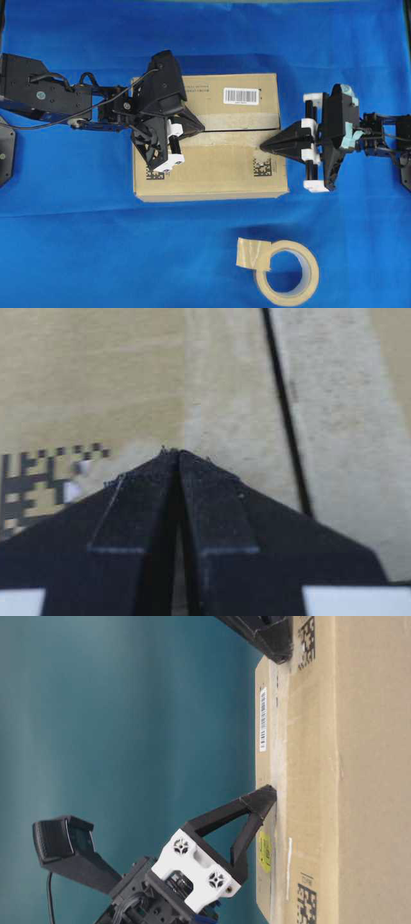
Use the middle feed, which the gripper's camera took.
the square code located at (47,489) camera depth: 17 centimetres
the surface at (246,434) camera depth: 18 centimetres
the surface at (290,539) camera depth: 10 centimetres
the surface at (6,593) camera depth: 8 centimetres
